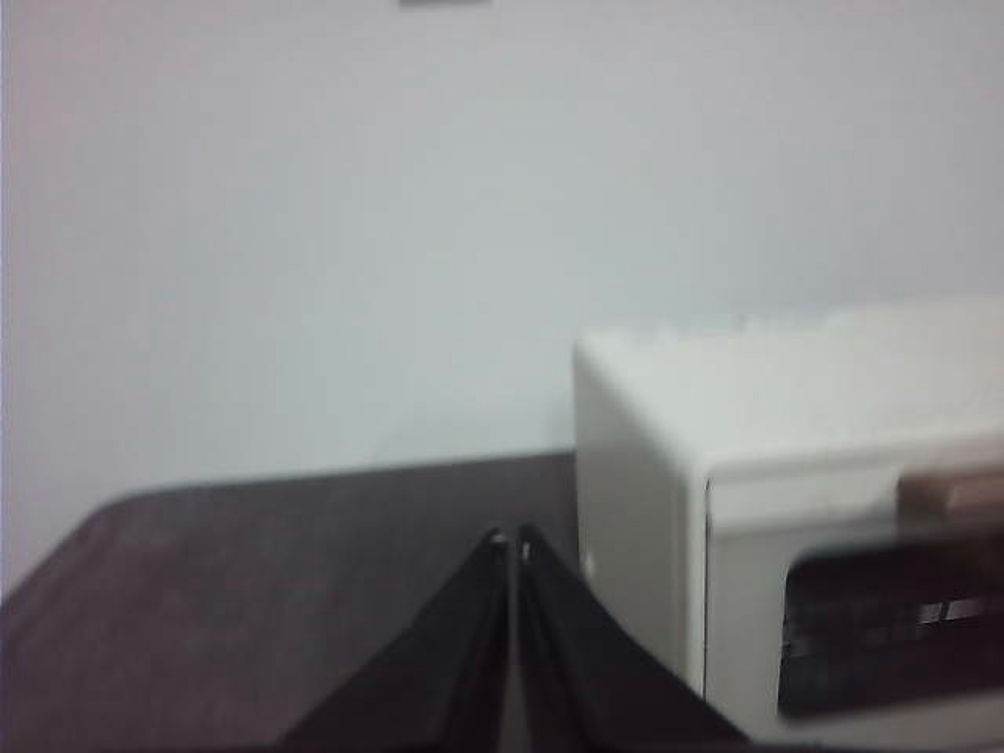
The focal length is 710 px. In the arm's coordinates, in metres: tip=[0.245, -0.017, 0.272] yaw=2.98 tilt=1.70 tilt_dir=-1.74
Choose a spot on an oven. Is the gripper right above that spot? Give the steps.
Oven: pixel (659, 469)
Spot straight below the gripper: below the picture
Error right in the picture: about 0.056 m
Error up in the picture: about 0.156 m
Picture right, in the arm's axes = (cos(yaw), sin(yaw)) = (cos(2.98), sin(2.98)) = (-0.987, 0.161)
Picture up, in the arm's axes = (-sin(yaw), cos(yaw)) = (-0.161, -0.987)
Move = error right * picture right + error up * picture up = 0.056 * (-0.987, 0.161) + 0.156 * (-0.161, -0.987) = (-0.080, -0.145) m
Target = tip + move = (0.245, -0.017) + (-0.080, -0.145) = (0.165, -0.162) m
Distance to move = sqrt((-0.080)^2 + (-0.145)^2) = 0.166 m
Lined up (within 0.02 m)? 0.166 >= 0.02, so no
